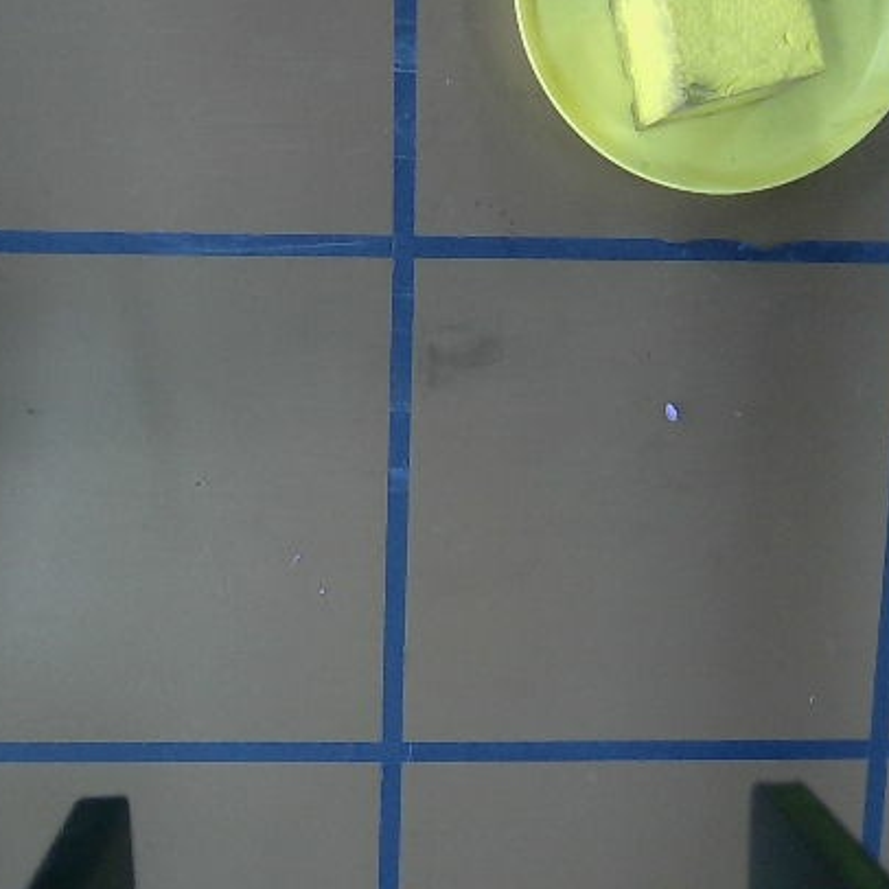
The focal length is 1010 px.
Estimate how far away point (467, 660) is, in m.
0.487
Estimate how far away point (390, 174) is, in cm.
45.8
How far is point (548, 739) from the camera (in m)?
0.493
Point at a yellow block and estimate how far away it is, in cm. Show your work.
Pixel: (719, 14)
Opposite edges: (618, 45), (809, 0)
Apparent span = √((809 - 618)² + (45 - 0)²) = 196 px
True span ≈ 7.9 cm
Depth = focal length · true span / apparent span = 1010 · 7.9 / 196 = 40.7 cm
